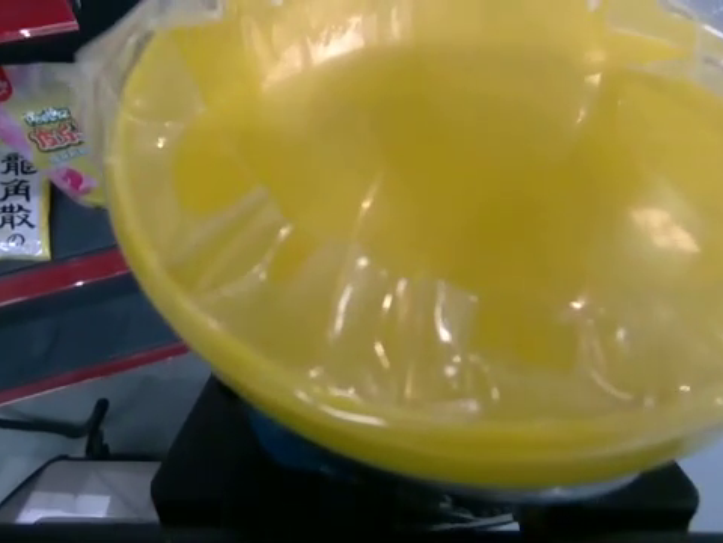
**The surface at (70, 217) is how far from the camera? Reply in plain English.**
I'd estimate 65.0 cm.

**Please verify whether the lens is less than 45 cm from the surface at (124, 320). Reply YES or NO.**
NO

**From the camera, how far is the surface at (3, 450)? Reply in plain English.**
Looks like 100.5 cm.

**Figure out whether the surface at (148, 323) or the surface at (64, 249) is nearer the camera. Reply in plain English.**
The surface at (64, 249) sits closer.

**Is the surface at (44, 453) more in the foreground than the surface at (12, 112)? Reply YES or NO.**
NO

